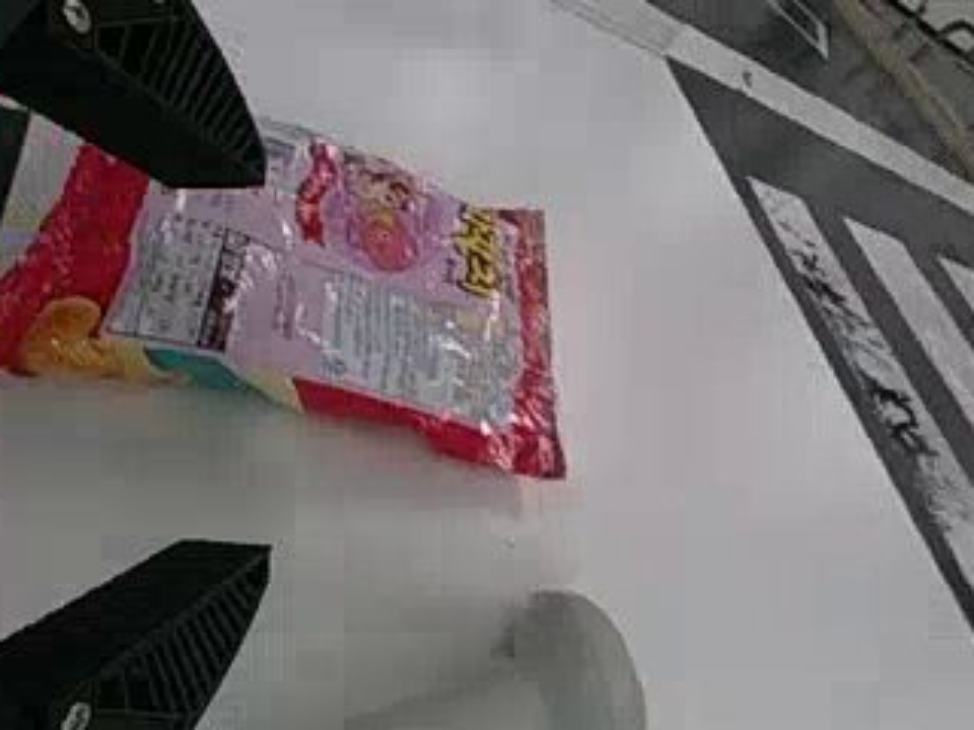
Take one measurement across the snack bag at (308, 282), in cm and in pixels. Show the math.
Physical size ≈ 24.8 cm
Endpoints: (3, 225), (548, 327)
Size in pixels = sqrt((548 - 3)^2 + (327 - 225)^2) = 554 px
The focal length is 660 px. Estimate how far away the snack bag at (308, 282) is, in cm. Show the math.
Distance from the camera = focal length * physical size / size in pixels = 660 * 24.8 / 554 = 29.5 cm
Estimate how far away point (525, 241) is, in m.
0.374
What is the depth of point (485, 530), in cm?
31.3
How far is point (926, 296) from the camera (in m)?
3.303
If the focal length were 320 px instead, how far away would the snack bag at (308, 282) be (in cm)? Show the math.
Distance from the camera = focal length * physical size / size in pixels = 320 * 24.8 / 554 = 14.3 cm
